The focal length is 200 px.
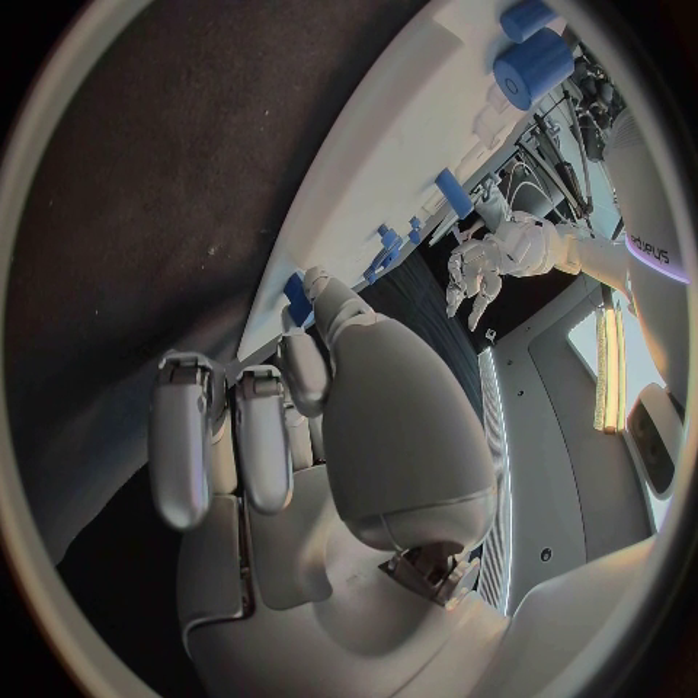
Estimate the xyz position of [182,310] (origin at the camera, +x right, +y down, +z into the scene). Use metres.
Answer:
(-0.080, -0.015, 0.078)

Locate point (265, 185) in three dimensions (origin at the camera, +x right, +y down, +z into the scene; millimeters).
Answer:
(-32, -54, 67)

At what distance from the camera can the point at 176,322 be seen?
0.079 metres

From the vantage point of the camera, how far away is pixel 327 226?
9.0 centimetres

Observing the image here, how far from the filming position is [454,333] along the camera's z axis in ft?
7.355

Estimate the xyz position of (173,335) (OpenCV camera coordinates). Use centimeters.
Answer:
(-9.1, -0.6, 8.3)

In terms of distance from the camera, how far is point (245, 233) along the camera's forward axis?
7.9cm

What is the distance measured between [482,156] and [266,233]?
30.9cm

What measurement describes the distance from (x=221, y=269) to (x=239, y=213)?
0.087 feet

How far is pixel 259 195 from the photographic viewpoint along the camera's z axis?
69 millimetres

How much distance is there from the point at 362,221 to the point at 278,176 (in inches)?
2.38

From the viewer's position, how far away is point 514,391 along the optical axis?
1.797 meters

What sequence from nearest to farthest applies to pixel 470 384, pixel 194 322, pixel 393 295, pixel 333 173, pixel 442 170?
pixel 333 173, pixel 194 322, pixel 442 170, pixel 393 295, pixel 470 384

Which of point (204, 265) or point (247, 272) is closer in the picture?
point (204, 265)

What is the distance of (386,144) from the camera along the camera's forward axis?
6.3 centimetres

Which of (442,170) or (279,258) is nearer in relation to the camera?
(279,258)

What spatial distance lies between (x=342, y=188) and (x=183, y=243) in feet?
0.220

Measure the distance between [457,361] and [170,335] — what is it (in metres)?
2.395

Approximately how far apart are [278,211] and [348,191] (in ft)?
0.114

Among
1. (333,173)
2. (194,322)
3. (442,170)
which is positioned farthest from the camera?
(442,170)

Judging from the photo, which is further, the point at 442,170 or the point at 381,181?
the point at 442,170

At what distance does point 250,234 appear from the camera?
82 millimetres

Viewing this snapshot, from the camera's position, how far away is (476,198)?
1200 mm
